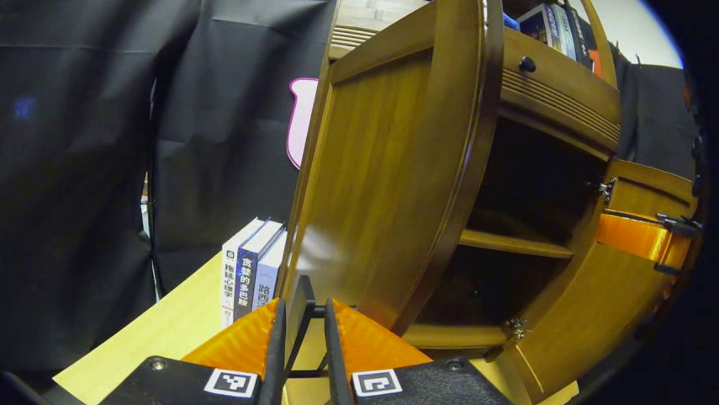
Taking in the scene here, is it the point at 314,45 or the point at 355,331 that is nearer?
the point at 355,331

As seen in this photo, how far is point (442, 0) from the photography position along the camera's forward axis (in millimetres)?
103

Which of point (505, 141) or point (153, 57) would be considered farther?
point (505, 141)

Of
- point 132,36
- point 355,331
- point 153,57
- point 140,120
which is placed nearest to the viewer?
point 355,331

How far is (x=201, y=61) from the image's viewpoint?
0.452 meters

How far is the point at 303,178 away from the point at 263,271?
183 mm

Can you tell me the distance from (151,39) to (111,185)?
35.8cm

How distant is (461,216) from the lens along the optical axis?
121 millimetres

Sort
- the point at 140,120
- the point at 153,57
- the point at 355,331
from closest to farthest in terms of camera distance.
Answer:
the point at 355,331, the point at 153,57, the point at 140,120

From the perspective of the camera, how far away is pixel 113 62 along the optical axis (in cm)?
25.2

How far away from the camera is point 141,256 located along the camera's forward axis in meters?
0.539

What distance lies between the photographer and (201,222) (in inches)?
25.20

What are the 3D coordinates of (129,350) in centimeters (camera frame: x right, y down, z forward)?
(-40.5, 34.6, 29.3)

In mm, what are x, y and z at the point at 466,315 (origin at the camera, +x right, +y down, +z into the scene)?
(282, 322, 591)

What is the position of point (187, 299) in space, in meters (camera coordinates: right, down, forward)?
(-0.395, 0.279, 0.511)

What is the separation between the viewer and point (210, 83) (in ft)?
1.613

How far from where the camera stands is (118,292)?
0.488m

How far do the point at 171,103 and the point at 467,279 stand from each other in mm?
971

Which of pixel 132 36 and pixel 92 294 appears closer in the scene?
pixel 132 36

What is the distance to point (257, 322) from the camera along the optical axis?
109 mm

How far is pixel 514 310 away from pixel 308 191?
1.932 ft

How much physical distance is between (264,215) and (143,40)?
23.12 inches

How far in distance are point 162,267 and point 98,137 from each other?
479mm
